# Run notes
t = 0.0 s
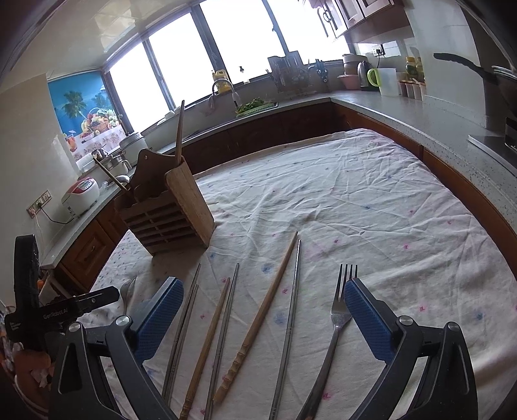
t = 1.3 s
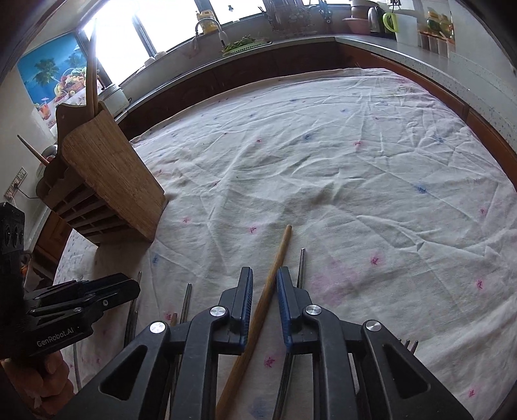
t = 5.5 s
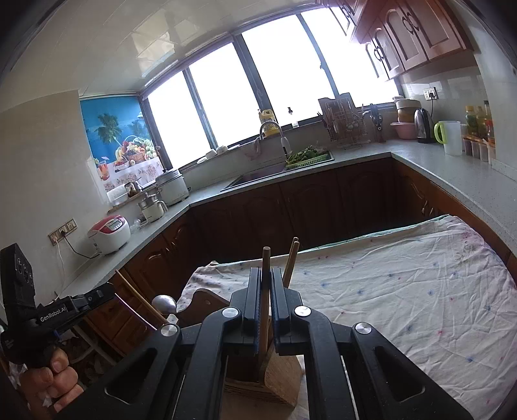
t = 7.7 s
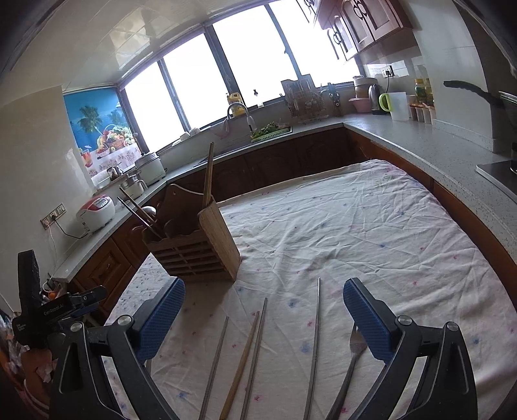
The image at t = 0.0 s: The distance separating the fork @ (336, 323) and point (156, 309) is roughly 0.159 meters.
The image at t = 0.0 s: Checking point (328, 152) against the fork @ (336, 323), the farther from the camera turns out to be point (328, 152).
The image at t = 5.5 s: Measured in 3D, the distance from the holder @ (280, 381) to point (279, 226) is 1.197 meters.
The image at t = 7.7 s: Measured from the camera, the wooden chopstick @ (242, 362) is 0.205 meters away.
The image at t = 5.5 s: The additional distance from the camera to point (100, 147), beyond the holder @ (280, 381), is 1.139 meters.
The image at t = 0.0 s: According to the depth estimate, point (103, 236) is 0.901 meters from the camera.
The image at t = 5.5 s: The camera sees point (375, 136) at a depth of 1.218 meters.
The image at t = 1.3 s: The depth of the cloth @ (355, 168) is 0.160 meters.
